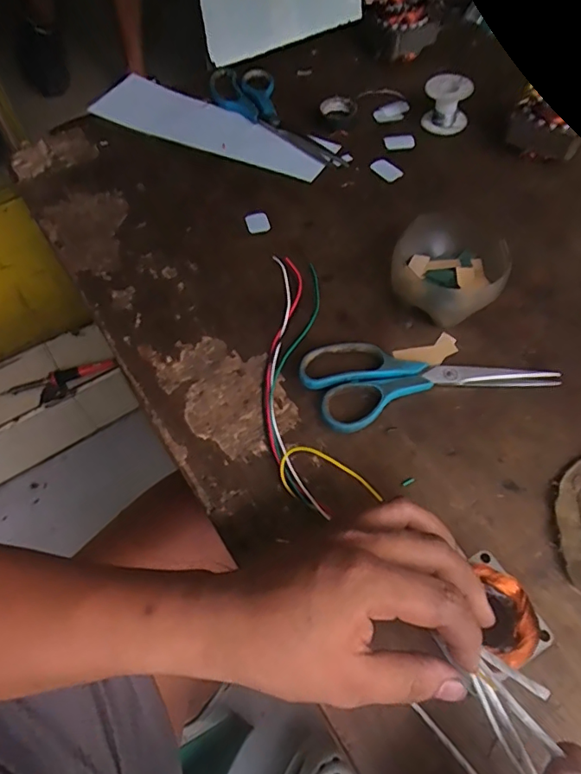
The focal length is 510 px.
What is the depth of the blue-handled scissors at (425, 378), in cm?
40.8
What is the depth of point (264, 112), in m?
0.593
